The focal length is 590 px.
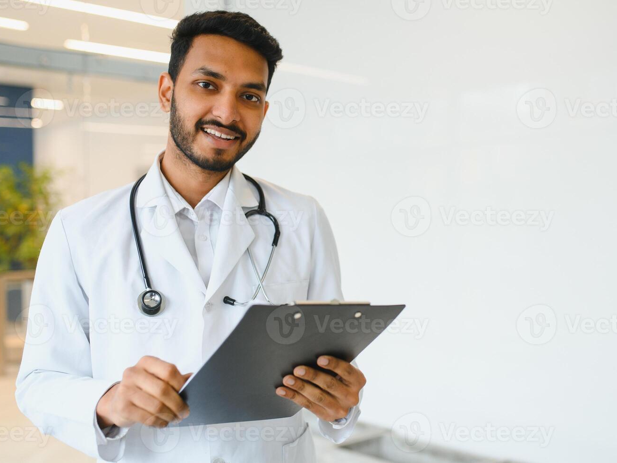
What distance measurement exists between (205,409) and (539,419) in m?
1.41

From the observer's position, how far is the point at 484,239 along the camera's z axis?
214cm

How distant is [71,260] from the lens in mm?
1237

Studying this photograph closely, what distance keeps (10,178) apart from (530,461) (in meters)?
3.22

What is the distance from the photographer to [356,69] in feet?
8.59

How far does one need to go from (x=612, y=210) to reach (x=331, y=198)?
1243mm

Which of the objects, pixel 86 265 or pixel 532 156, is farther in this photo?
pixel 532 156

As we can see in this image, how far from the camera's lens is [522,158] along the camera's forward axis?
2038 millimetres

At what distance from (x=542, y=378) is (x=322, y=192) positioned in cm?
128

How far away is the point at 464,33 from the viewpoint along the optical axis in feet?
7.20

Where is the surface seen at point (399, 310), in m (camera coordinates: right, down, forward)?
(0.15, 0.13, 0.98)

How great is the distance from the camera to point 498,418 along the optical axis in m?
2.10

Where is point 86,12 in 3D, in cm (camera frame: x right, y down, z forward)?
(-113, -111, 303)

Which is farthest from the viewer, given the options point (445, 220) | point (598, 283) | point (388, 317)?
point (445, 220)

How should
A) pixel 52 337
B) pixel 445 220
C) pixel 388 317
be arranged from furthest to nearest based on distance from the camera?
pixel 445 220 → pixel 52 337 → pixel 388 317

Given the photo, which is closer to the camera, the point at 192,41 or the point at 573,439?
the point at 192,41

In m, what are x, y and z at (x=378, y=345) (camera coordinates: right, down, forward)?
(0.30, 0.48, 2.51)

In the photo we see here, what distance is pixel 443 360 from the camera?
7.43 feet

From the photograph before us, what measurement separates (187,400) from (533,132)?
1545mm

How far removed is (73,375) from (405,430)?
1584 mm

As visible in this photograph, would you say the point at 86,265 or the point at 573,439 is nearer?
the point at 86,265

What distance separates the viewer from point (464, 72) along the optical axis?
2.21m

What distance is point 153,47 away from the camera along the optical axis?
323 centimetres
